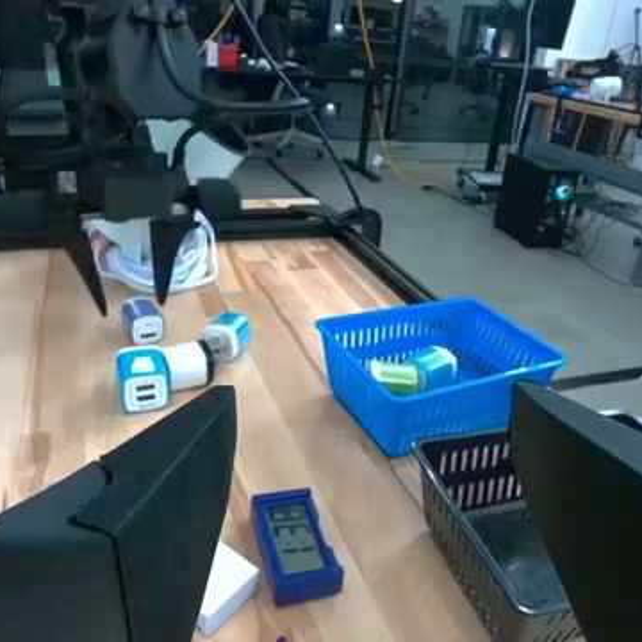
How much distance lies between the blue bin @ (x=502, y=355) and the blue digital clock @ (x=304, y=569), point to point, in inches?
Close to 9.7 in.
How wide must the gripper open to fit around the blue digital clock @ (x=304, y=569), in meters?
It measures about 0.034 m.
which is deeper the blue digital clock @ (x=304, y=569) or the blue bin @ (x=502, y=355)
Farther: the blue bin
